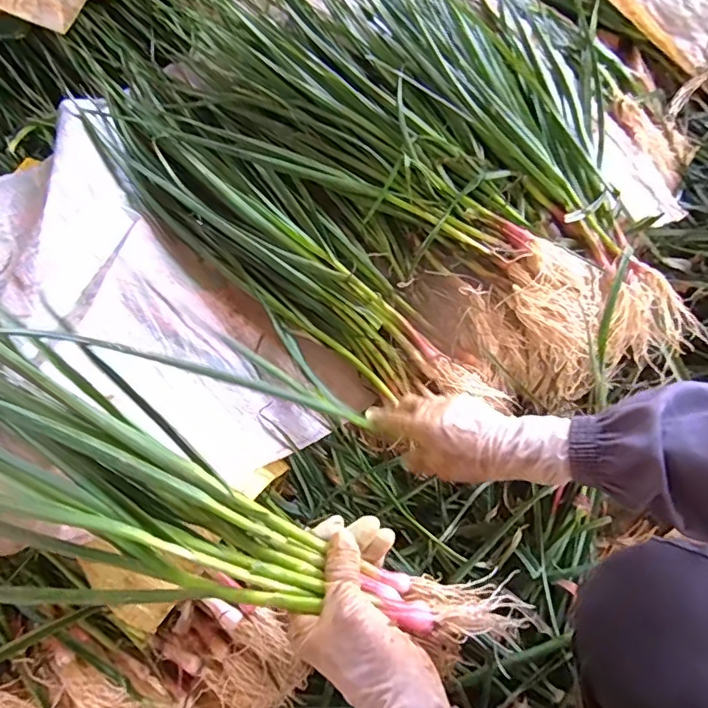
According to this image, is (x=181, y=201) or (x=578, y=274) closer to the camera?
(x=578, y=274)

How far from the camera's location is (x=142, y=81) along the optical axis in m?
0.69

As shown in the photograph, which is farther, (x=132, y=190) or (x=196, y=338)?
(x=132, y=190)

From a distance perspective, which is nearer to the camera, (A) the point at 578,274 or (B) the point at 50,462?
(B) the point at 50,462

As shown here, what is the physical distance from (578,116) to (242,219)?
41.2 centimetres

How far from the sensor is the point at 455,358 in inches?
22.52

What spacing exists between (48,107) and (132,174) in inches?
13.24

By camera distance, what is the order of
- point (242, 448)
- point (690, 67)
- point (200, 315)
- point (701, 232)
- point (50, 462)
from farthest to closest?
point (690, 67), point (701, 232), point (200, 315), point (242, 448), point (50, 462)

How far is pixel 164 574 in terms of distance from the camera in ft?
1.12

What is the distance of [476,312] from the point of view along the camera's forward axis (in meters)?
0.55

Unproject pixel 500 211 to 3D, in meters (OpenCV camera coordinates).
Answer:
(0.155, -0.151, 0.560)

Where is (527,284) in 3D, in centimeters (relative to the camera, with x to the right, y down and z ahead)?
(17.7, -7.1, 53.8)

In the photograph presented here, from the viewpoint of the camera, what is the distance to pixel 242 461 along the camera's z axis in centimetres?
50.8

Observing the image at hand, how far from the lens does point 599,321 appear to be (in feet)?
1.75

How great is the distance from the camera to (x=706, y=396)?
38.4 centimetres

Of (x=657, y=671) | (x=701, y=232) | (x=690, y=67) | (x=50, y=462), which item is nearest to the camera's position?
(x=657, y=671)

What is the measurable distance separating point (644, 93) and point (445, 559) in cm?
68.0

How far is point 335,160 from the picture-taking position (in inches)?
23.57

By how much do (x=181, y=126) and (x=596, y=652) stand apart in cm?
67.2

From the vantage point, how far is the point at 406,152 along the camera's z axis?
57.5 centimetres

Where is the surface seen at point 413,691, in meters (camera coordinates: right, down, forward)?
(0.033, 0.188, 0.293)

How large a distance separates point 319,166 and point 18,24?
1.856 feet

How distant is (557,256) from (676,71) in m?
0.51
